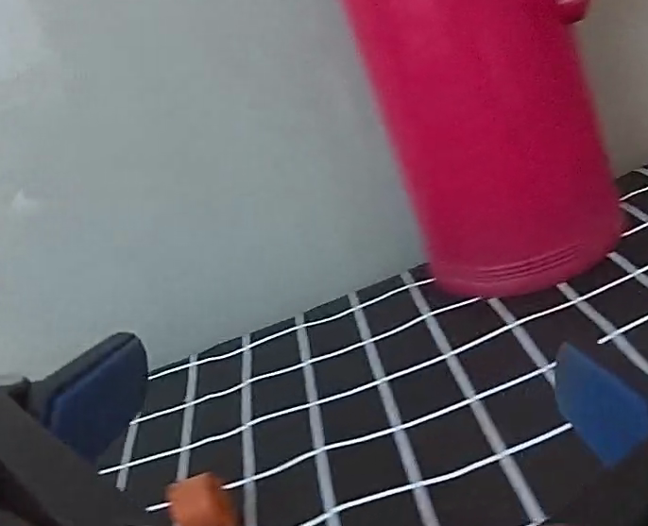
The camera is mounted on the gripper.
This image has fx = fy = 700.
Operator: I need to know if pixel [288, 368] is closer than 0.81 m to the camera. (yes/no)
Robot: Yes.
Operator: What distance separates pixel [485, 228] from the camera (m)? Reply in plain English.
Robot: The distance from the camera to pixel [485, 228] is 0.403 m.
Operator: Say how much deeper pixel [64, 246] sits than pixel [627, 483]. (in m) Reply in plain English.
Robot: Seen from the camera, pixel [64, 246] lies further off than pixel [627, 483] by about 0.425 m.
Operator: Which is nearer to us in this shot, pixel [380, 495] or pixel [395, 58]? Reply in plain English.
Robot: Of the two, pixel [380, 495] and pixel [395, 58], the one nearest the camera is pixel [380, 495].
